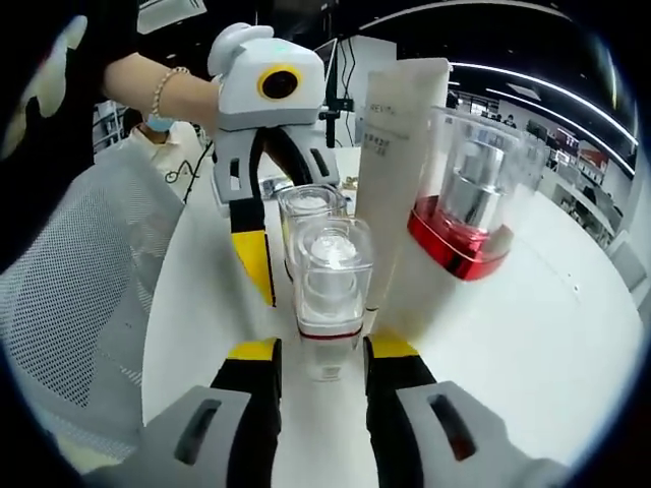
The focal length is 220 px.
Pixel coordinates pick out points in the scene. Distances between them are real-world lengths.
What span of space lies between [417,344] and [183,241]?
0.316 m

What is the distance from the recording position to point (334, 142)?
0.812m

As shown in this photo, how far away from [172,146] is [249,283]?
0.750 meters

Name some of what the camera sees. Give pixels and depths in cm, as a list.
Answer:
- red-based bottle (470,203): 5.5 cm
- tube (397,163): 8.9 cm

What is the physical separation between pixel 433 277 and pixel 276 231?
0.803 feet

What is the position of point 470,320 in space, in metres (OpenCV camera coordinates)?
(0.149, 0.076, 0.169)

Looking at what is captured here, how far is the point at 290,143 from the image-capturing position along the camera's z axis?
15.3 centimetres

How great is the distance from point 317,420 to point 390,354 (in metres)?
0.085

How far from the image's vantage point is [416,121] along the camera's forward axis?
0.071 m

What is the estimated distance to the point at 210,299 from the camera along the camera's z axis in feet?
0.643

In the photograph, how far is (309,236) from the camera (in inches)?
2.91

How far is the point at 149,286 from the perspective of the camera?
0.212m

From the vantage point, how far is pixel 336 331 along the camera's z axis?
3.21 inches

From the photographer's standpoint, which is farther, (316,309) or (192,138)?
(192,138)

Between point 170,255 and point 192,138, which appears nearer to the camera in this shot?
point 170,255

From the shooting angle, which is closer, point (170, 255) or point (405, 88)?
point (405, 88)

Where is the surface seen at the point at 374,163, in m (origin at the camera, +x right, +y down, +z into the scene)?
(0.028, -0.043, 0.106)

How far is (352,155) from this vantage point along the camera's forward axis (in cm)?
58.3
